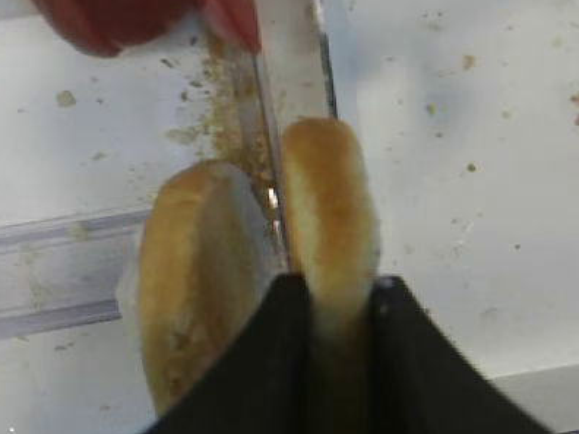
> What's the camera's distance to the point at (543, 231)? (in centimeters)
23.9
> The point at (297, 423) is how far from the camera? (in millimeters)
96
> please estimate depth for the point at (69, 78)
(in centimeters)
22.3
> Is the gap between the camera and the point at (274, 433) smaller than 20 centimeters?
yes
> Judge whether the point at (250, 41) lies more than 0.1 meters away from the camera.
yes
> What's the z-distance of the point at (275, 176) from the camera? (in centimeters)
23.0
